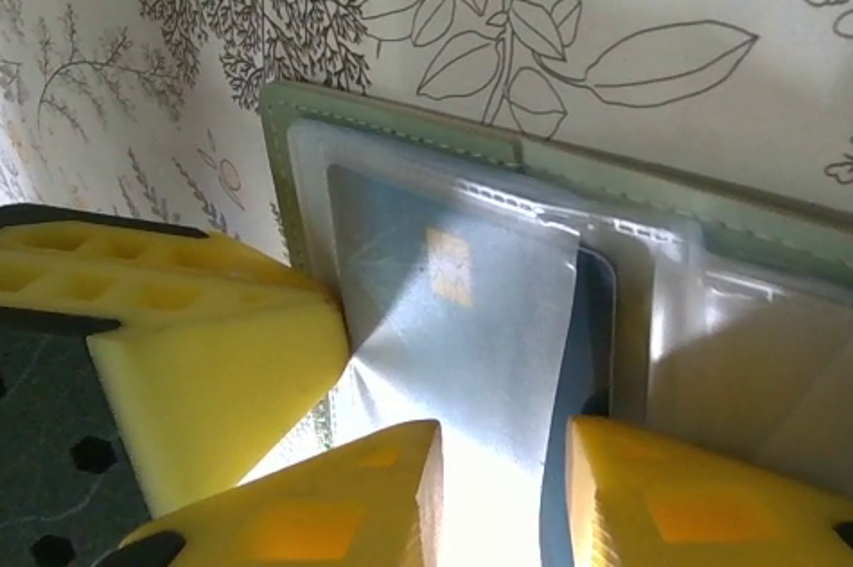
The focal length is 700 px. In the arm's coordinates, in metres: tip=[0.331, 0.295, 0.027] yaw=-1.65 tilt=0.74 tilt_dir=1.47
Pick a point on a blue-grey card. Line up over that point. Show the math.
Blue-grey card: at (458, 313)
Spot straight below the gripper: (543, 419)
Gap right in the image ≈ -0.016 m
Gap up in the image ≈ 0.012 m
Image right, in the arm's axes = (cos(yaw), sin(yaw)) = (cos(-1.65), sin(-1.65)) = (-0.079, -0.997)
Image up, in the arm's axes = (-sin(yaw), cos(yaw)) = (0.997, -0.079)
Move = gap right · image right + gap up · image up = -0.016 · (-0.079, -0.997) + 0.012 · (0.997, -0.079) = (0.013, 0.015) m
New position = tip + move = (0.331, 0.295) + (0.013, 0.015) = (0.344, 0.310) m
Length of the move = √(0.013² + 0.015²) = 0.01985 m
Lined up before the move (within 0.02 m)? 0.01985 < 0.02, so yes
